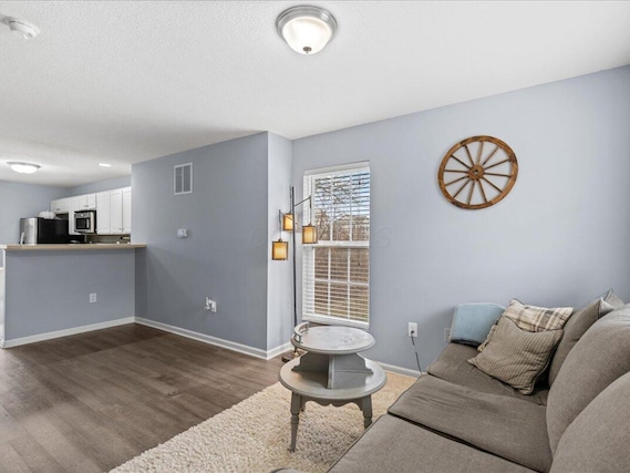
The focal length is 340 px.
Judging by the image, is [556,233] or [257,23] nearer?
[257,23]

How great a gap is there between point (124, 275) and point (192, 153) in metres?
2.17

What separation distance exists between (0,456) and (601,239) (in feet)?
13.1

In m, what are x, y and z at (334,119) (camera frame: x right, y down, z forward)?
(0.19, -1.13, 3.25)

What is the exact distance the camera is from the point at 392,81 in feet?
8.13

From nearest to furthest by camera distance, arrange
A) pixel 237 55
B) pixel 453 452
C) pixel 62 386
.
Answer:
pixel 453 452, pixel 237 55, pixel 62 386

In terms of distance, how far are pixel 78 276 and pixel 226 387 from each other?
10.0 ft

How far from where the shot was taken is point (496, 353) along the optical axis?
1.95 meters

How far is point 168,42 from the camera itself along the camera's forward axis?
2017 millimetres

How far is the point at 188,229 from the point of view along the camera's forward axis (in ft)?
14.4

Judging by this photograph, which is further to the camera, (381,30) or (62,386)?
(62,386)

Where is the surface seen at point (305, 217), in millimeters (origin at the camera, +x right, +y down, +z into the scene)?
(-111, -213, 3828)

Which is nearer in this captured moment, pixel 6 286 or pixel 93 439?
pixel 93 439

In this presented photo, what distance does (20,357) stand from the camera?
360cm

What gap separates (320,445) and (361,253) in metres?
1.84

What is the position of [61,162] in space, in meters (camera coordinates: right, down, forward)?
(-3.77, -1.10, 5.09)

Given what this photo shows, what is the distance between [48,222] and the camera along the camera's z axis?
661cm

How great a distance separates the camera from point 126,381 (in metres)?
2.98

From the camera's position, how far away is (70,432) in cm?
221

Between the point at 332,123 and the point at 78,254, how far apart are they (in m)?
3.83

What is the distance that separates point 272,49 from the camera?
6.79 feet

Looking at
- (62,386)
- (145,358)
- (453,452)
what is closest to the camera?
(453,452)

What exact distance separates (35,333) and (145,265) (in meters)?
1.45
